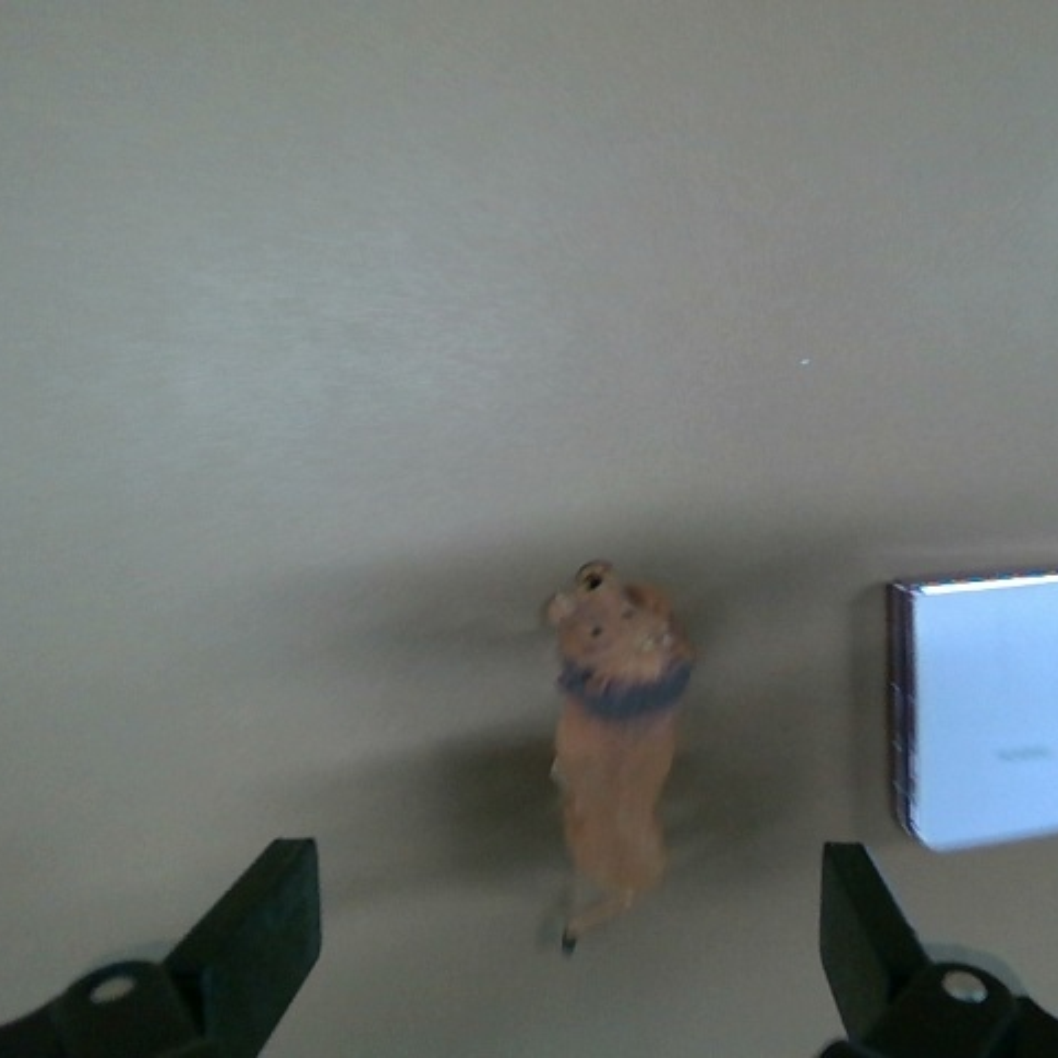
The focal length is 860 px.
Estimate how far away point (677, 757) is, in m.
0.269
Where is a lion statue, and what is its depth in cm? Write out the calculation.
Location: (620, 748)
Edge pixels: (553, 755), (674, 749)
Size in the image = √((674 - 553)² + (755 - 749)²) = 121 px
Physical size ≈ 3.1 cm
Distance from the camera = focal length × physical size / size in the image = 860 × 3.1 / 121 = 22.0 cm
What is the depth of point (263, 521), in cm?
24.2
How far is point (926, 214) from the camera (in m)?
0.264
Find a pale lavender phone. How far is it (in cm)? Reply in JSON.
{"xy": [1010, 706], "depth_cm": 26.4}
